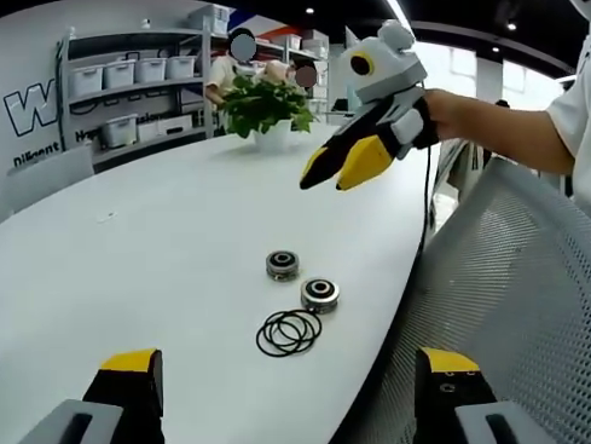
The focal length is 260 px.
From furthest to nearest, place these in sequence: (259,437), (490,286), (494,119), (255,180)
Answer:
(255,180), (494,119), (490,286), (259,437)

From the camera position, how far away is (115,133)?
5.871 feet

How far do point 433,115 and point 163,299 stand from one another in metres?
0.365

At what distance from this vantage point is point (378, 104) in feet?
0.762

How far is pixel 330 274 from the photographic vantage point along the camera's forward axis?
313 mm

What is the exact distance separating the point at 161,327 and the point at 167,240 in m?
0.187

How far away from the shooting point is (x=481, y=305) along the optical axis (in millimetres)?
162

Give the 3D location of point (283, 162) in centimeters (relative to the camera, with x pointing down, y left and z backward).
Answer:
(-19.0, 3.9, -80.4)

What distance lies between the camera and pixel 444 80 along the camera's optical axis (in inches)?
166.84

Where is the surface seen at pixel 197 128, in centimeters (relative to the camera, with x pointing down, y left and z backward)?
(-99.3, 103.1, -244.4)

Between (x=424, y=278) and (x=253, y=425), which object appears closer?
(x=253, y=425)

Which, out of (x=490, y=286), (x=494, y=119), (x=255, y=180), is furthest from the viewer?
(x=255, y=180)

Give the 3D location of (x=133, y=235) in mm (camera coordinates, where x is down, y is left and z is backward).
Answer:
(20, 290, -393)

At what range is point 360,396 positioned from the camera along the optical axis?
6.78 inches

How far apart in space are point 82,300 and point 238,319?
8.91 inches

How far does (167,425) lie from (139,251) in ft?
0.939

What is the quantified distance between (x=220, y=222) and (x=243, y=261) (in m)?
0.133

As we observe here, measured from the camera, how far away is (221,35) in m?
2.241

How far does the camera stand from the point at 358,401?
168mm

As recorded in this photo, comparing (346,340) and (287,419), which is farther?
(346,340)

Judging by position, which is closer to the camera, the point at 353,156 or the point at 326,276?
the point at 353,156

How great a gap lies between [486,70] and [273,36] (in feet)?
14.721

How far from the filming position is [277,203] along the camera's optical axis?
50.6 cm
